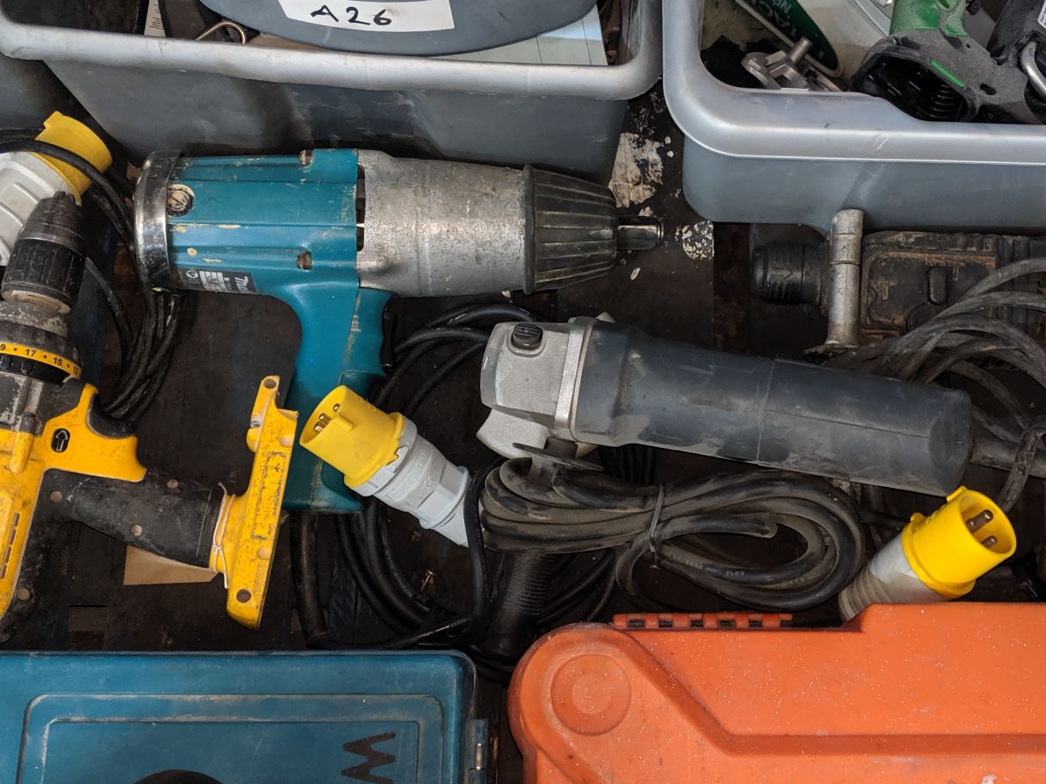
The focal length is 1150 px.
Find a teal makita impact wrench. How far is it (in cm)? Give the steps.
Location: (367, 251)
Opposite edges: (141, 261), (657, 231)
Span in pixels = √((657 − 141)² + (261 − 231)²) = 517 px
True span ≈ 34.2 cm
Distance from the camera = focal length × true span ÷ span in pixels = 1150 × 34.2 ÷ 517 = 76.1 cm
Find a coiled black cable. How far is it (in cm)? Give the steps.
Location: (678, 527)
Opposite edges: (480, 501), (865, 550)
Span in pixels = √((865 − 480)² + (550 − 501)²) = 388 px
True span ≈ 24.0 cm
Distance from the camera = focal length × true span ÷ span in pixels = 1150 × 24.0 ÷ 388 = 71.1 cm
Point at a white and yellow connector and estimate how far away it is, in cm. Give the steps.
Location: (935, 556)
Opposite edges: (838, 608), (1005, 516)
Span in pixels = √((1005 − 838)² + (608 − 516)²) = 191 px
True span ≈ 10.9 cm
Distance from the camera = focal length × true span ÷ span in pixels = 1150 × 10.9 ÷ 191 = 65.6 cm
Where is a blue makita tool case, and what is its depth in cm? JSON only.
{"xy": [238, 733], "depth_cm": 66.1}
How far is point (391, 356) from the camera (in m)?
0.822
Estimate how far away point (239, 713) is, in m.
0.665
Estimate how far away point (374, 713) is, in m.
0.667
